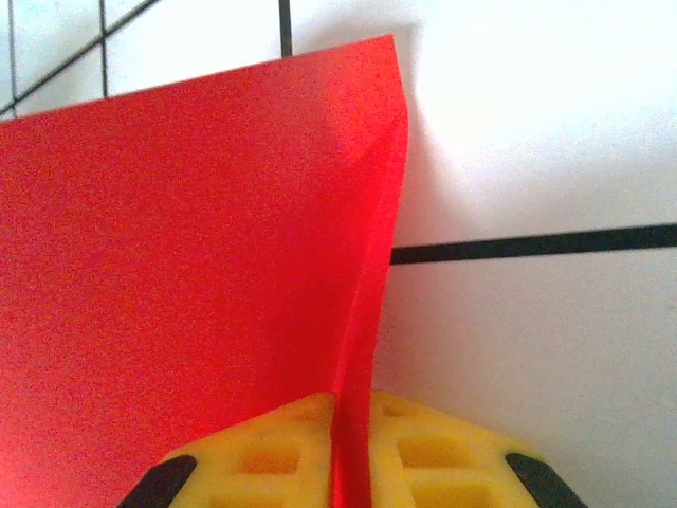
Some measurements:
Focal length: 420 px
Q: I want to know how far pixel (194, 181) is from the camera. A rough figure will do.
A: 10 centimetres
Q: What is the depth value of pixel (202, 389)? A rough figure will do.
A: 11 centimetres
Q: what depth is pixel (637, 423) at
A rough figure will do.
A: 7 centimetres
